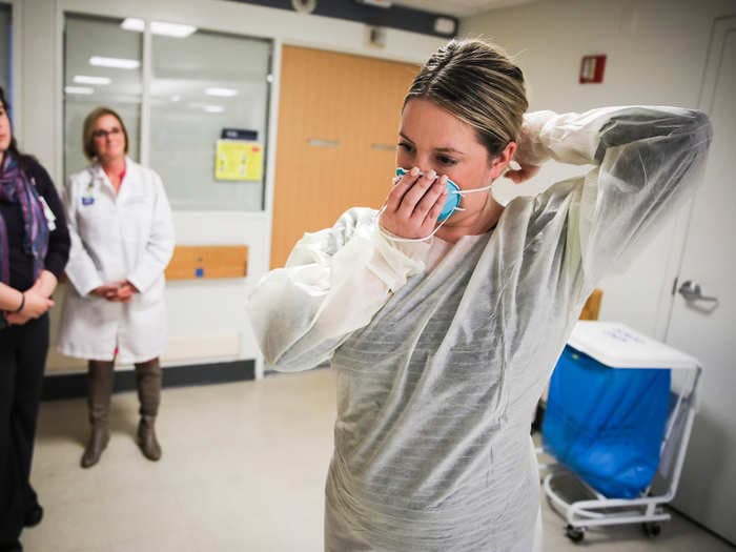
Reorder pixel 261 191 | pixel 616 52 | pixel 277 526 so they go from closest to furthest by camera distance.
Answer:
pixel 277 526
pixel 616 52
pixel 261 191

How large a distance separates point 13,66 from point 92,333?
4.72ft

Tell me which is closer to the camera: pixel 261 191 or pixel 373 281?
pixel 373 281

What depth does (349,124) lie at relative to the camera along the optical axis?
4152 mm

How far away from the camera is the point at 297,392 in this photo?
387 centimetres

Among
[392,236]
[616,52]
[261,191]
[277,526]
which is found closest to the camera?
[392,236]

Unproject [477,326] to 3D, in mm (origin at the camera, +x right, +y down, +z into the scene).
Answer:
(196, 90, 1043)

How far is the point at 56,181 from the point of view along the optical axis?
10.5 feet

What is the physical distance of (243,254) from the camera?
376 centimetres

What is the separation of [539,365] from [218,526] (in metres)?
1.90

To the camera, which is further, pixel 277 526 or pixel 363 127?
pixel 363 127

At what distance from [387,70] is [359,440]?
3568mm

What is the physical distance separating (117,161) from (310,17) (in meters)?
1.60

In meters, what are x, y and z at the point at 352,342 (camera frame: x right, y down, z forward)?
(-0.03, 0.12, 1.04)

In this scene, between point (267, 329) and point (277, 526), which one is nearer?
point (267, 329)

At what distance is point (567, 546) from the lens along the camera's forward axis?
253cm

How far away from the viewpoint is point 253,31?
353 centimetres

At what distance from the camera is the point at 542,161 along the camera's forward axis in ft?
4.01

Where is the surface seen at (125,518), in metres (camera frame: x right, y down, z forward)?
(-1.02, 1.02, 2.46)

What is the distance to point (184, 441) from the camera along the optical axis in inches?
123

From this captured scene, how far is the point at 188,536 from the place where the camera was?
94.0 inches

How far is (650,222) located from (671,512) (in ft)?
8.08

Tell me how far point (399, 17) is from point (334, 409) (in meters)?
2.67
